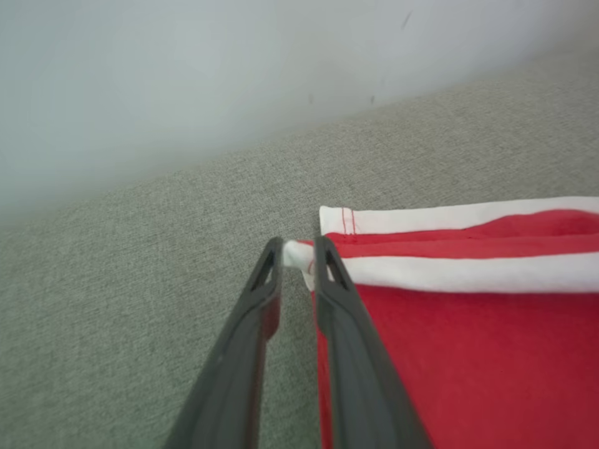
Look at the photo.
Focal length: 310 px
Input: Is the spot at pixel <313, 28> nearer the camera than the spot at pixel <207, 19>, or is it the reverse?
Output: spot at pixel <207, 19>
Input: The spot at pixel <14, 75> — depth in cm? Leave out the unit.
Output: 20.0
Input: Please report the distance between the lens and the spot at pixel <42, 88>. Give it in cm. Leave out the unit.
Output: 21.4
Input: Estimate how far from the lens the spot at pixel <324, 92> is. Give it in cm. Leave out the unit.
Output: 33.4
